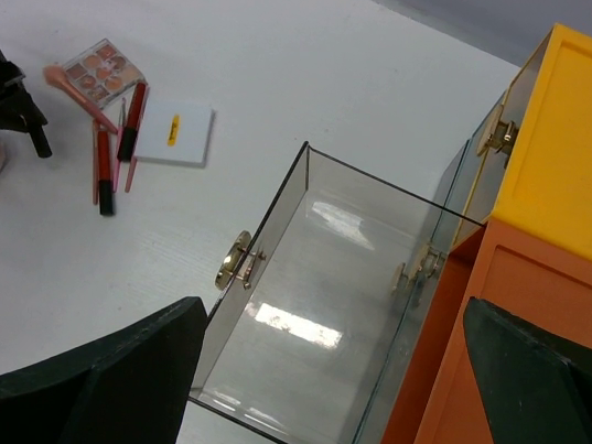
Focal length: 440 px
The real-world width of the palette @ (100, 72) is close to 67 millimetres.
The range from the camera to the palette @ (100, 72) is 508 millimetres.
